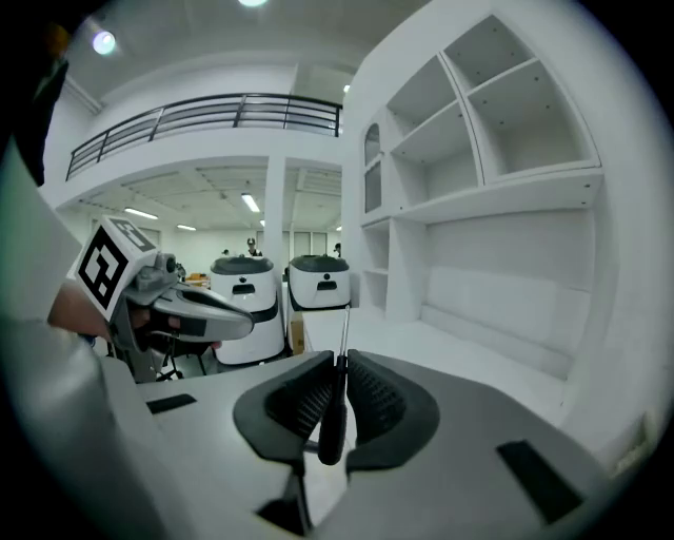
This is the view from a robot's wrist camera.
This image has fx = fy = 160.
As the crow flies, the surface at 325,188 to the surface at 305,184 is 0.45 m.
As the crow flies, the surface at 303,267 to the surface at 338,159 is 1.77 m.
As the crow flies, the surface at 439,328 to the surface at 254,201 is 4.01 m.
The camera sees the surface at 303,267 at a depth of 1.31 m.
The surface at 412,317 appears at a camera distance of 0.79 m.
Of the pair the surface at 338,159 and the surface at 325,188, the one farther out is the surface at 325,188.
